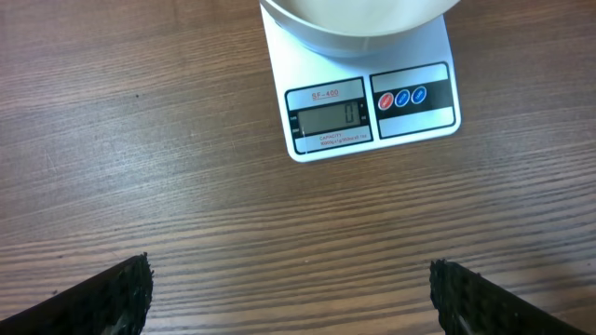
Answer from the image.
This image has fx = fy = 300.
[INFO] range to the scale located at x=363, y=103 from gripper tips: 7.6 in
